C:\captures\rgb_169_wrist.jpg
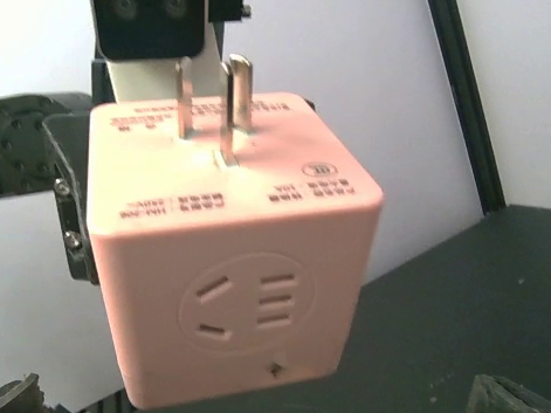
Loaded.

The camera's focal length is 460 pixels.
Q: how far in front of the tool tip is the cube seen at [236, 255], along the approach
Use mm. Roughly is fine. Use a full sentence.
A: The forward offset of the cube seen at [236, 255] from the gripper's fingertips along the gripper's pointing direction is 10 millimeters.
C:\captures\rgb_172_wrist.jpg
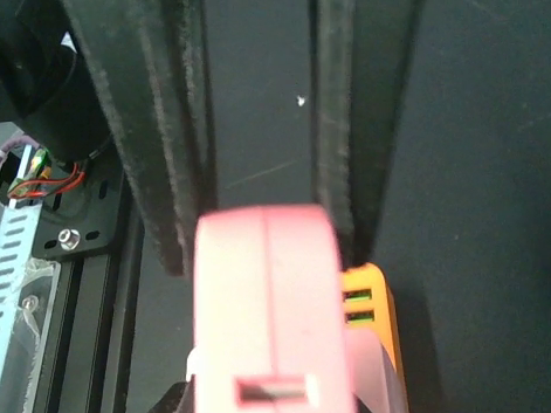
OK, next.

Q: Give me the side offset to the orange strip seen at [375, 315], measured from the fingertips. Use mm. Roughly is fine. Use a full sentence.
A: The lateral shift required before the jaws line up with the orange strip seen at [375, 315] is 50 millimeters right.
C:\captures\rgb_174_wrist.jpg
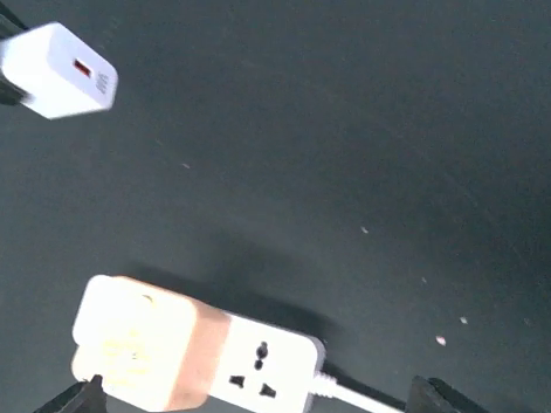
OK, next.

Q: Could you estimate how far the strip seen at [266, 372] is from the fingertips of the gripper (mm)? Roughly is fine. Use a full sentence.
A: The distance separating the strip seen at [266, 372] from the fingertips is 168 millimeters.
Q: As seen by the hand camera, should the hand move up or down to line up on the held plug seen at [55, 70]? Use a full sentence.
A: For the fingers to point right at the held plug seen at [55, 70], the wrist-cam view says move up.
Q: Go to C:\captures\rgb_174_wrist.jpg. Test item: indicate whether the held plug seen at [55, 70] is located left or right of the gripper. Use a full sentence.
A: To bring the tool in line with the held plug seen at [55, 70], nudge it left.
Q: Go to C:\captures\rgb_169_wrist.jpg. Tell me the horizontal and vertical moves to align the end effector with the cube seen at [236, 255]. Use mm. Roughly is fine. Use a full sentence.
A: The planar move that aligns the end effector with the cube seen at [236, 255] is 4 millimeters left and 30 millimeters up.
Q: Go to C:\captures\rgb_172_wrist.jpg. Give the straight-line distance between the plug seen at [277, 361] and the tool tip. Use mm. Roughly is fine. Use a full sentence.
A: Measured at the fingertips, my distance to the plug seen at [277, 361] is 49 millimeters.
